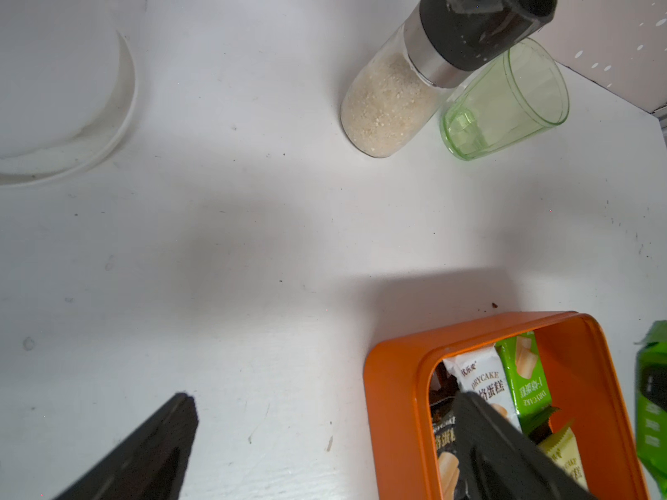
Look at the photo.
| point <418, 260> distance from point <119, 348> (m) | 0.208 |
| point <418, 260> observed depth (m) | 0.237 |
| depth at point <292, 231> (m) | 0.195 |
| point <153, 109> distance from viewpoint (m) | 0.173 |
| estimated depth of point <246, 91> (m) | 0.201 |
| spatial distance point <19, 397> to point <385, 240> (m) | 0.222 |
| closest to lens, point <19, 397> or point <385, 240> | point <19, 397> |
